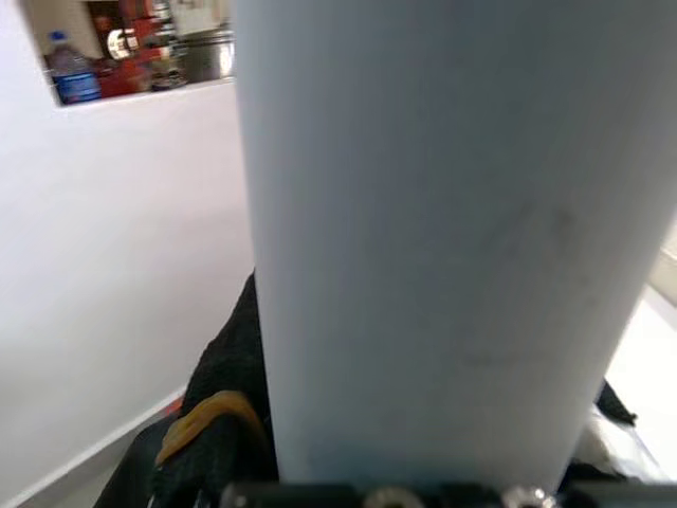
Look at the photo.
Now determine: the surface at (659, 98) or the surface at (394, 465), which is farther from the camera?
the surface at (394, 465)
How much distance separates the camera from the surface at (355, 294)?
approximately 55 mm
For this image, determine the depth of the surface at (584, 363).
approximately 62 mm
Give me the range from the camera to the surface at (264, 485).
approximately 61 mm
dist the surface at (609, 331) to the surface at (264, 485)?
approximately 54 mm
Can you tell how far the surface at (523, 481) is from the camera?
approximately 70 mm
